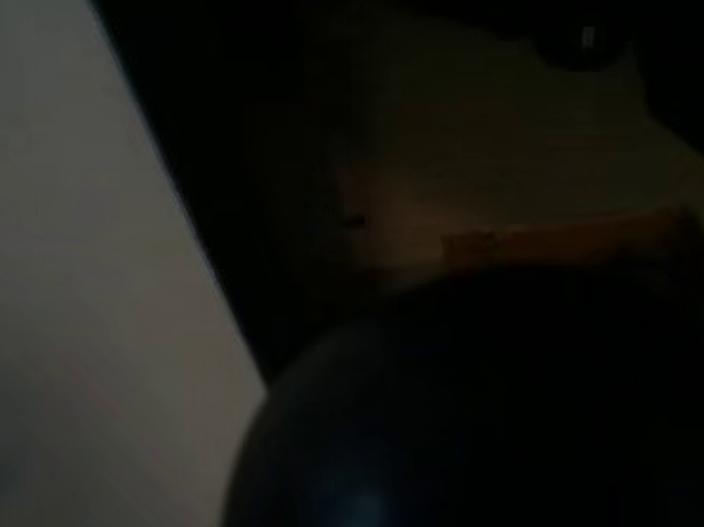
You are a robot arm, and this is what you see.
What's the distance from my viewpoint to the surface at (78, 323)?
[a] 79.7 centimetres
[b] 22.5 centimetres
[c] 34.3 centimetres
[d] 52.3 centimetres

c

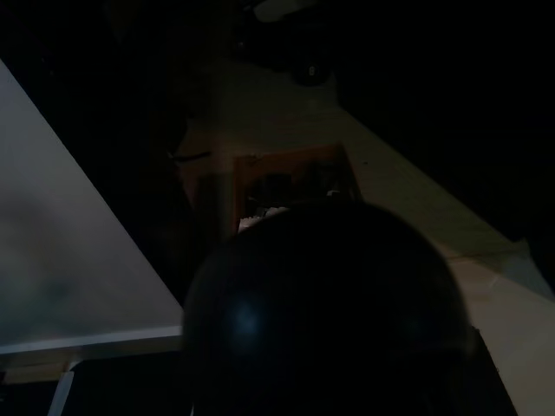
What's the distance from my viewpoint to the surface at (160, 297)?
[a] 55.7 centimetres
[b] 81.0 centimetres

a

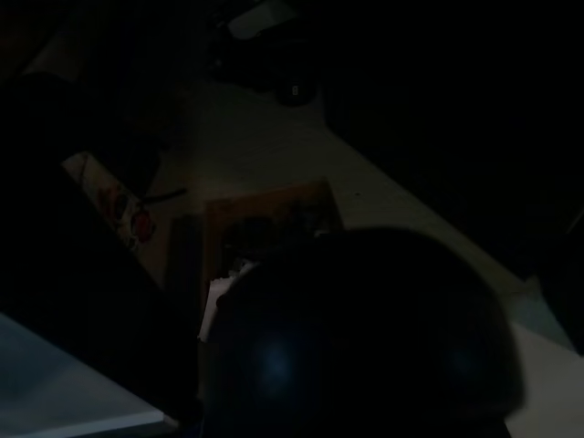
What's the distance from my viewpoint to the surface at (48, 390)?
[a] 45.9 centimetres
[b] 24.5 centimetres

a

